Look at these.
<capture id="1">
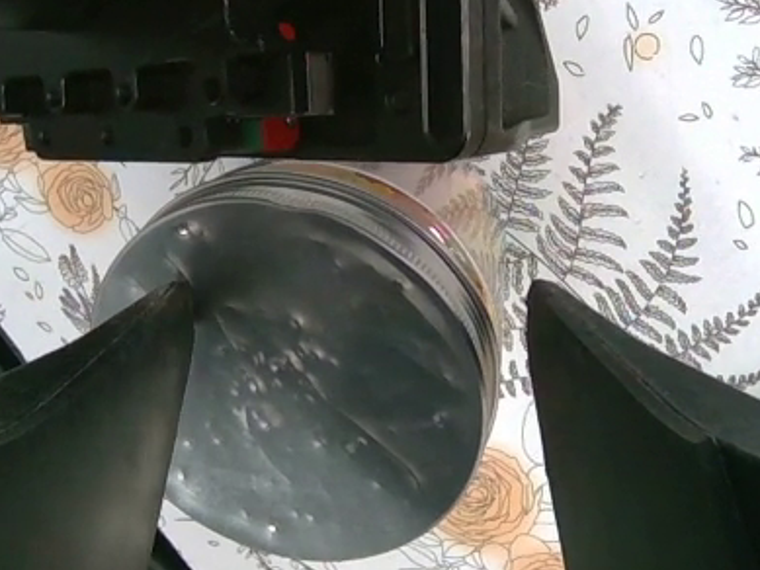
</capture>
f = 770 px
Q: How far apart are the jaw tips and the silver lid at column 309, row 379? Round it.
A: ~2 cm
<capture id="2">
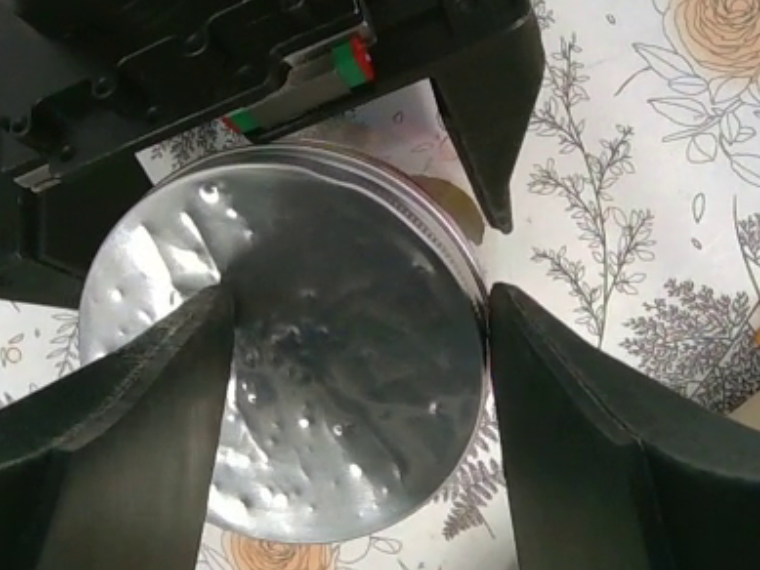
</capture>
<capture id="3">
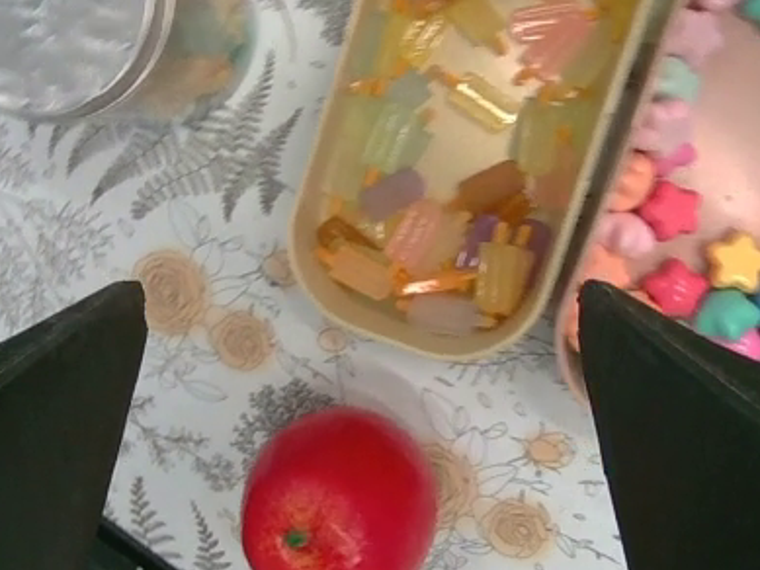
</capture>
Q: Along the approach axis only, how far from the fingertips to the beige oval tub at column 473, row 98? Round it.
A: ~15 cm
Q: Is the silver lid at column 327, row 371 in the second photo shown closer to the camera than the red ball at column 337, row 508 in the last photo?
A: Yes
